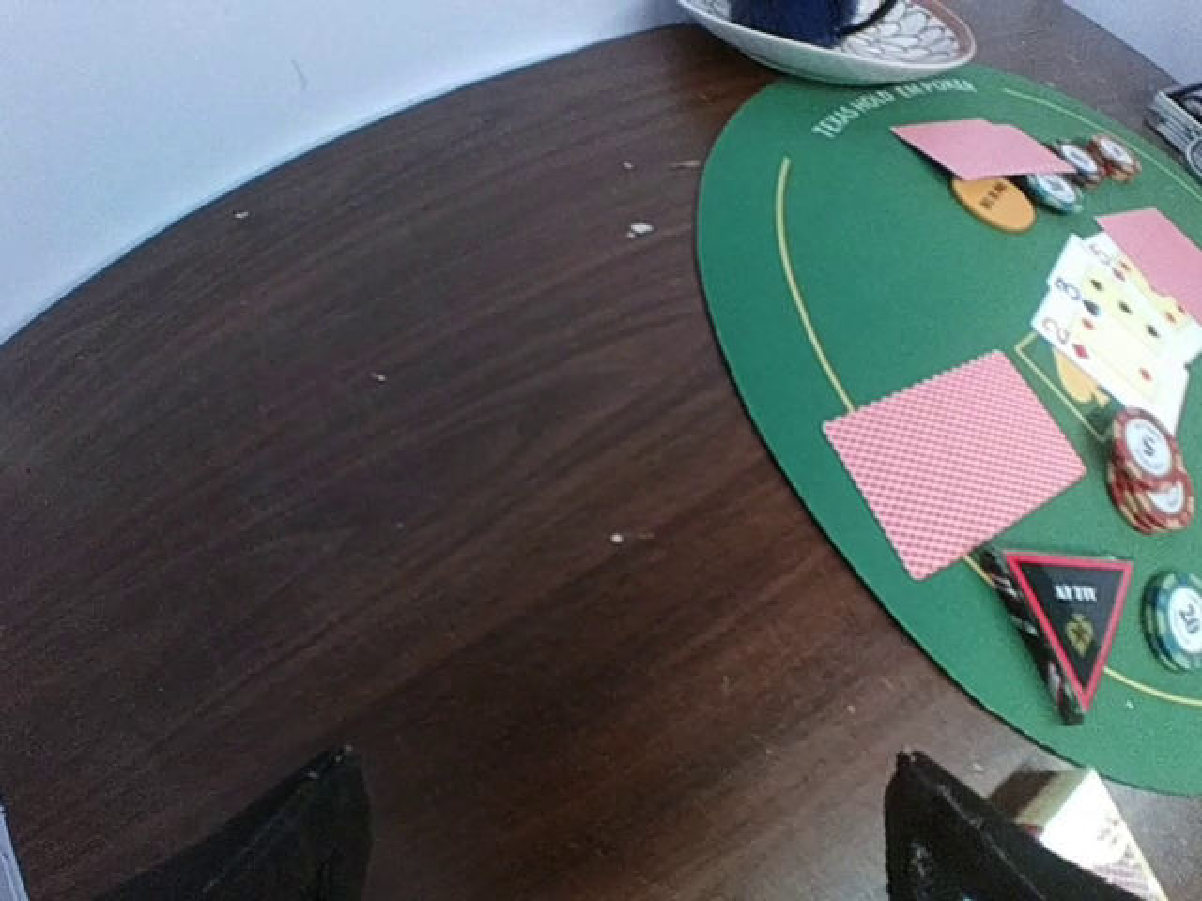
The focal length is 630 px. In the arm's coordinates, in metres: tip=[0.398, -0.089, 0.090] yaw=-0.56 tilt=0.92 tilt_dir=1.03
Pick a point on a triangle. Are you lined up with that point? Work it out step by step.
Triangle: pixel (1075, 595)
Going straight down, the gripper lands at: (627, 791)
Error right in the picture ≈ 0.152 m
Error up in the picture ≈ 0.049 m
Picture right, in the arm's axes = (cos(yaw), sin(yaw)) = (cos(-0.56), sin(-0.56)) = (0.847, -0.531)
Picture up, in the arm's axes = (-sin(yaw), cos(yaw)) = (0.531, 0.847)
Move = error right · picture right + error up · picture up = 0.152 · (0.847, -0.531) + 0.049 · (0.531, 0.847) = (0.155, -0.039) m
Target = tip + move = (0.398, -0.089) + (0.155, -0.039) = (0.553, -0.128) m
Length of the move = √(0.155² + (-0.039)²) = 0.160 m
Lined up (within 0.02 m)? 0.160 ≥ 0.02, so no
